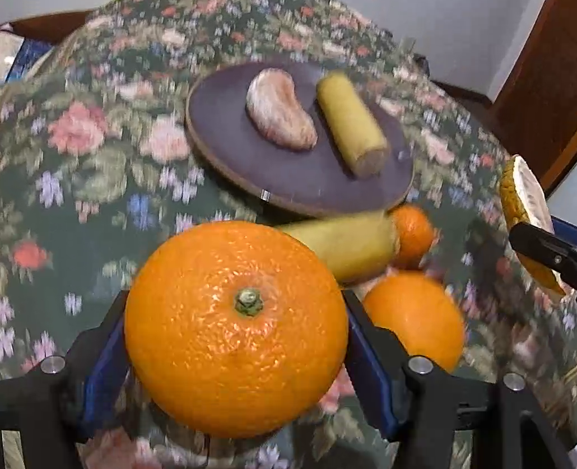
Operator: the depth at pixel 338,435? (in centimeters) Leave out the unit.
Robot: 14.5
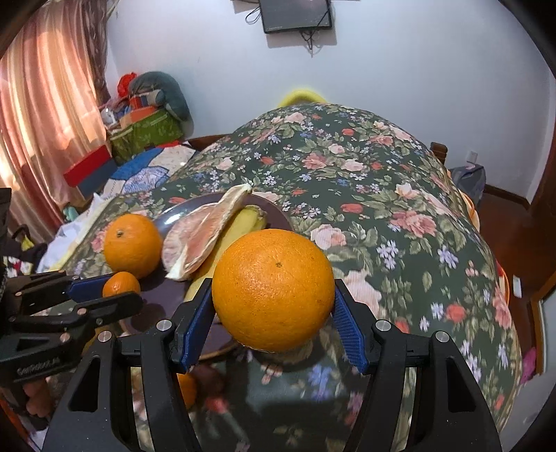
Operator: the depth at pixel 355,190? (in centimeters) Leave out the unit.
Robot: 28.6
